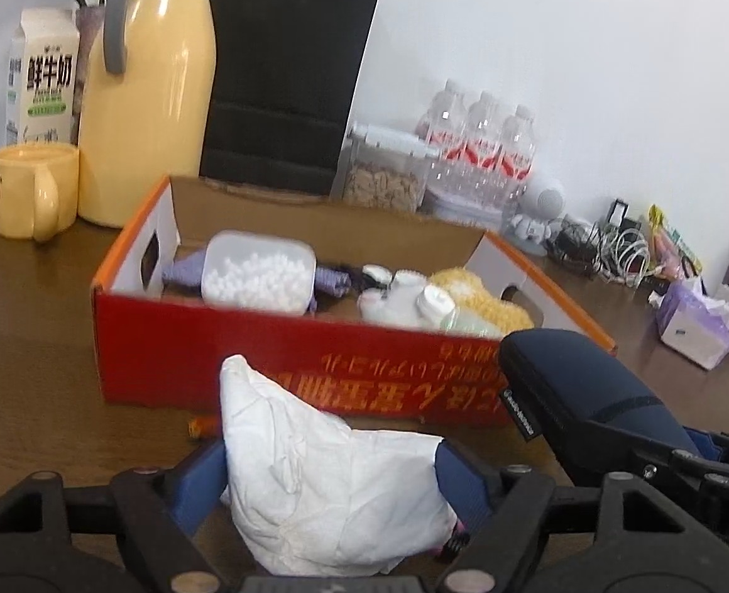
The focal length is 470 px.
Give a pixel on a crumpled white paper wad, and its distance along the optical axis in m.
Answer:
[288,427], 0.142 m

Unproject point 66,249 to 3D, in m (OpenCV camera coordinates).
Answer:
(-0.270, -0.048, 0.365)

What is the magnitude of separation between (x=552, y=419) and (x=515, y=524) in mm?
122

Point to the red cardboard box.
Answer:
[275, 365]

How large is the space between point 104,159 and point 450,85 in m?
0.495

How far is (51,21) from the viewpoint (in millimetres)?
390

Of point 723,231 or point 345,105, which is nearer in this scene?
point 345,105

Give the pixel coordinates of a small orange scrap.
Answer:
(203,427)

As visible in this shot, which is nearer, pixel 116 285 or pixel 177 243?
pixel 116 285

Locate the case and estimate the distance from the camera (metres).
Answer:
(577,383), 0.189 metres

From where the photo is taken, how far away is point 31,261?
333mm

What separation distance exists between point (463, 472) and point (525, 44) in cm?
74.8

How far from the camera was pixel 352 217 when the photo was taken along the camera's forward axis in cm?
44.5

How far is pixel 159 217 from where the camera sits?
0.345 metres

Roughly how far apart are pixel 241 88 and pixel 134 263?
0.360 meters

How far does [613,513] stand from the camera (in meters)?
0.074

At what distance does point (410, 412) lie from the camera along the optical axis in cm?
27.4

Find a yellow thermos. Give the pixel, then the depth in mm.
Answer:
(149,88), 380 mm

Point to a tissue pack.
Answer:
[696,321]

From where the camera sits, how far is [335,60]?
52.6 centimetres

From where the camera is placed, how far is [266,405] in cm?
14.2

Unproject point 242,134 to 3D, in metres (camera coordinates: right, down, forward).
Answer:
(-0.150, -0.207, 0.554)

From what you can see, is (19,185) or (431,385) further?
(19,185)
